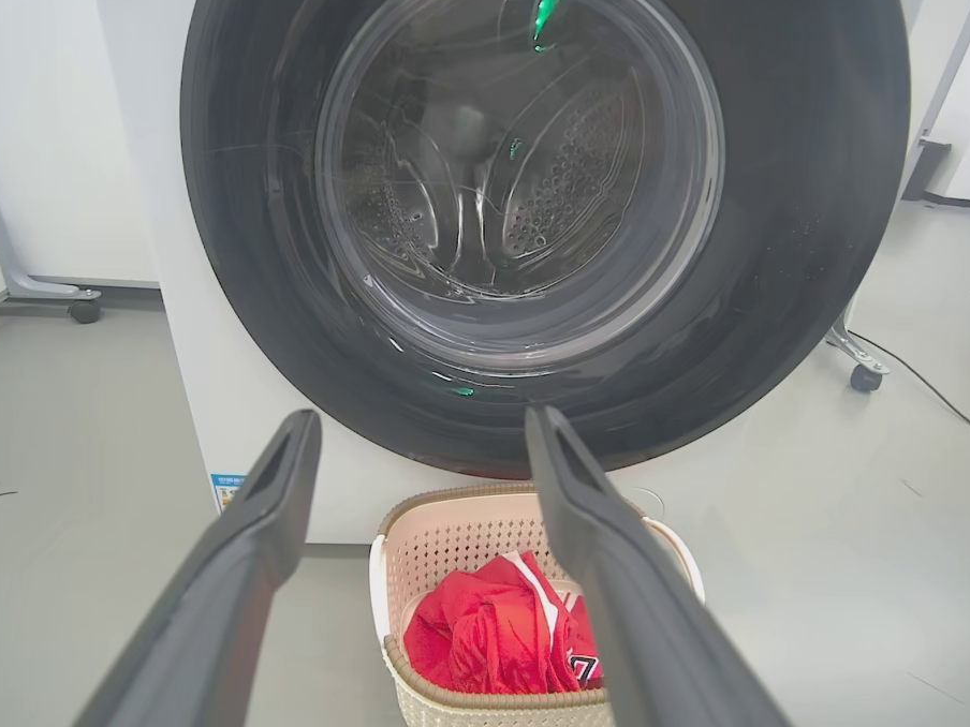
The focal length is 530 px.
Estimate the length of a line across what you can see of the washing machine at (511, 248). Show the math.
Physical size: about 49.8 cm
Opposite edges: (156, 248), (875, 248)
Size in pixels = 875 - 156 = 719 px
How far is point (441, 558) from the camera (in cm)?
54.1
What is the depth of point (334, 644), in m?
0.513
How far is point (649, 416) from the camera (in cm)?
40.0
